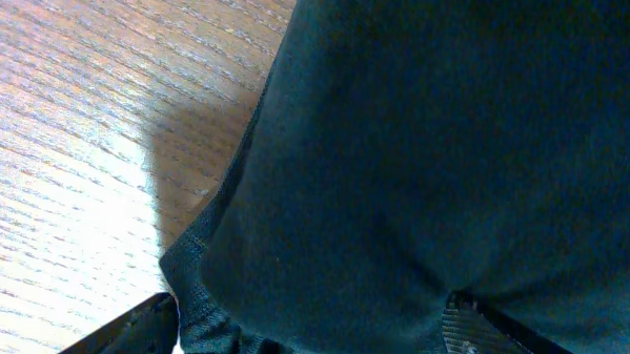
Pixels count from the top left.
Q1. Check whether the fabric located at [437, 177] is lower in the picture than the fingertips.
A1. No.

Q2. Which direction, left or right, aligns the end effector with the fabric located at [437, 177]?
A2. From what I can see, right.

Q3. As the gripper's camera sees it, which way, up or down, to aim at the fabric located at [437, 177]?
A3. Up, in the camera frame.

